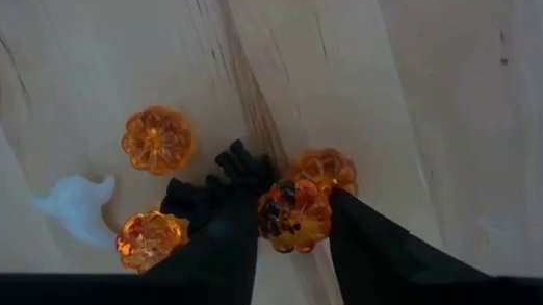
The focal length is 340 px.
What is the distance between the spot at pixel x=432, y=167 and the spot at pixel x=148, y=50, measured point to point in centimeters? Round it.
About 10 cm, straight-line.
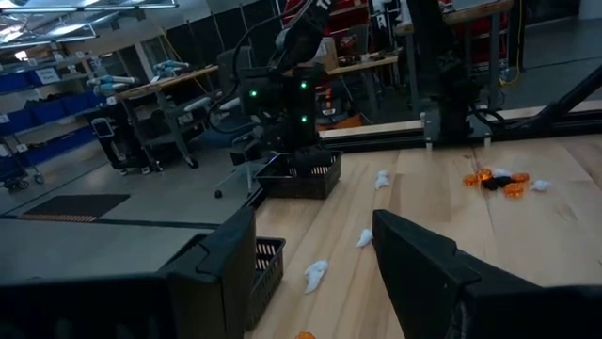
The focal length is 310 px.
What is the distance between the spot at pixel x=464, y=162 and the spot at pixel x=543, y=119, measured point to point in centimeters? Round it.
About 17 cm, straight-line.
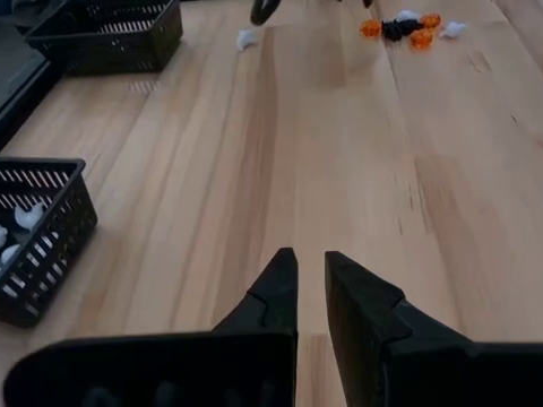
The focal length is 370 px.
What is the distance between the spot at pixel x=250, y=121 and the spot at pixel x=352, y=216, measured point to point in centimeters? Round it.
About 14 cm, straight-line.
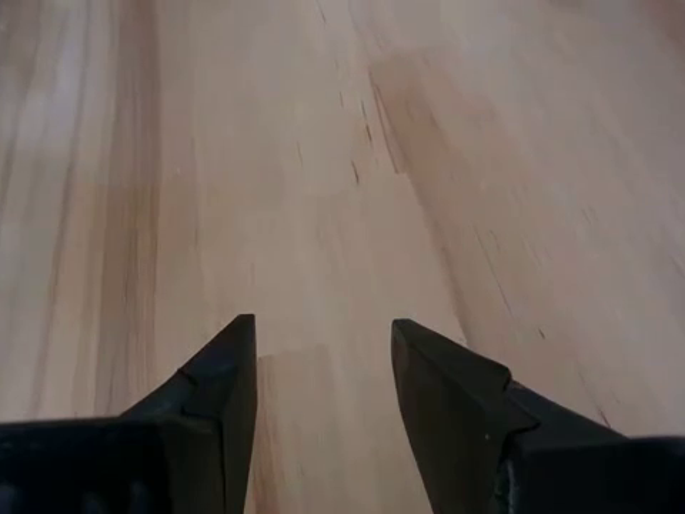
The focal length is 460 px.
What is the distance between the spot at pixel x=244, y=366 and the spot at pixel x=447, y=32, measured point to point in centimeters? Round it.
About 22 cm, straight-line.
